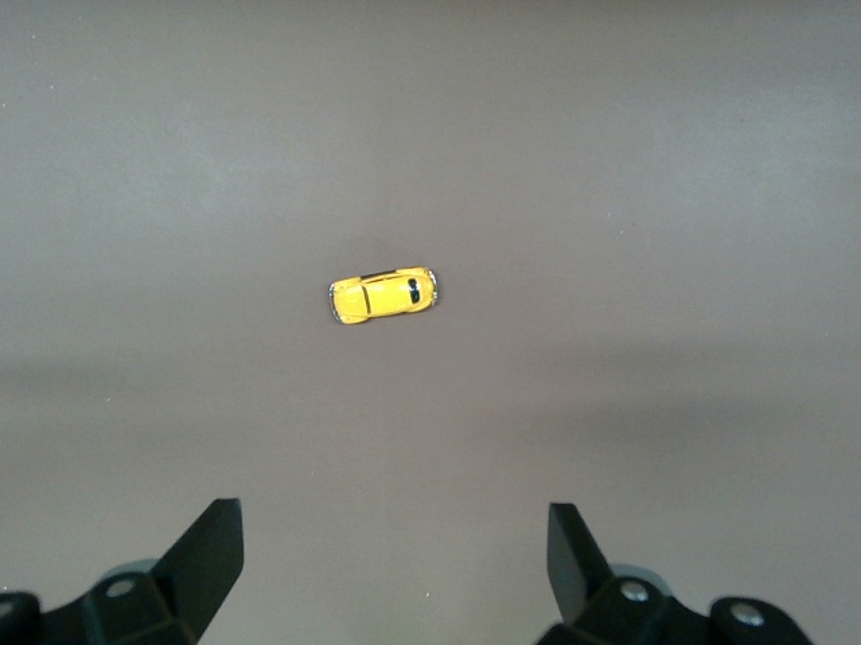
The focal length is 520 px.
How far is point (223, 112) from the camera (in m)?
0.538
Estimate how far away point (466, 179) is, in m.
0.548
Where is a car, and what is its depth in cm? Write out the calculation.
Position in the image: (384, 297)
Endpoints: (331, 305), (437, 284)
Apparent size = √((437 − 331)² + (305 − 284)²) = 108 px
Actual size ≈ 11.3 cm
Depth = focal length × actual size ÷ apparent size = 520 × 11.3 ÷ 108 = 54.4 cm
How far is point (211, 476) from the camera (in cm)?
59.8
